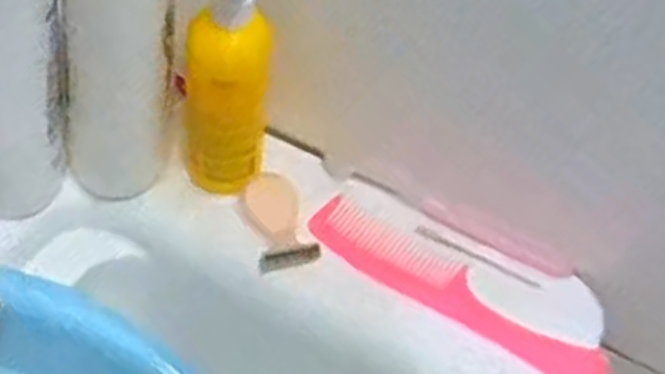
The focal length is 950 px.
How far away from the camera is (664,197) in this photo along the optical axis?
2.049 ft

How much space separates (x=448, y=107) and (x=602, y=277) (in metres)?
0.159

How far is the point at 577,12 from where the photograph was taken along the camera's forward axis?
559mm

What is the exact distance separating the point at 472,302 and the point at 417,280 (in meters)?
0.038

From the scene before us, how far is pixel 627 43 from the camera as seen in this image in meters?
0.558

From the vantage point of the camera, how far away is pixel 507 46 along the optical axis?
0.603 metres

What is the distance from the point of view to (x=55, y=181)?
0.635m

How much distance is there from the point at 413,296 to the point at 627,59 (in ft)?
0.664

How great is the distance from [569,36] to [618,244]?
16.2 centimetres

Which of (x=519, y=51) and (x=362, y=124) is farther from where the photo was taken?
(x=362, y=124)

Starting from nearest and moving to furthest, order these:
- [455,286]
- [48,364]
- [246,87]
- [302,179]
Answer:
1. [48,364]
2. [246,87]
3. [455,286]
4. [302,179]

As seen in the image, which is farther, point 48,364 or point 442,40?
point 442,40

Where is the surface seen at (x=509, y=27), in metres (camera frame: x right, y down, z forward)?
(0.107, -0.098, 0.593)

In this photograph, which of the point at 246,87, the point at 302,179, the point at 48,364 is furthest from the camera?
the point at 302,179

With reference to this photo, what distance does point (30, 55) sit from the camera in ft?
1.864

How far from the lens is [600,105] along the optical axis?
60.1 centimetres

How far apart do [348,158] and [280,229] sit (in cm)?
8.3

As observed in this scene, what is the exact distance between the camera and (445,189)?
687 millimetres

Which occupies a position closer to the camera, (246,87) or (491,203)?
(246,87)

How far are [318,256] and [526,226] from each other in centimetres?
15.0

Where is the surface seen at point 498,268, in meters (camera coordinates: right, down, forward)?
(0.112, 0.055, 0.668)

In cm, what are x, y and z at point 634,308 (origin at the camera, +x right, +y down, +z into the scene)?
(20.6, 8.3, 68.3)

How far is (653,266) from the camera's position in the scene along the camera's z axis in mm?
660
